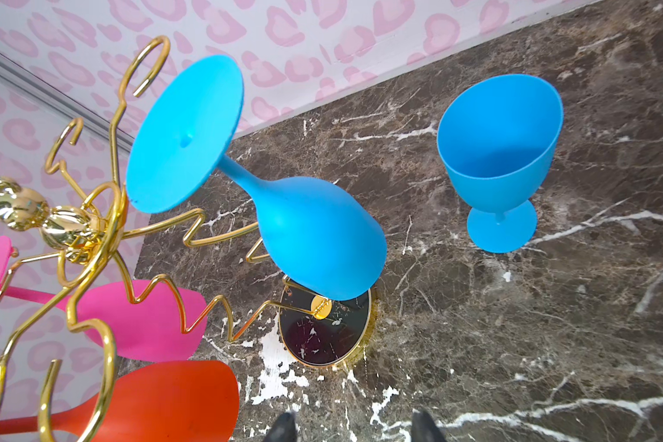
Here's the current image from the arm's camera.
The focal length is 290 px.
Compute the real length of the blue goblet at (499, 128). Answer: about 17.9 cm
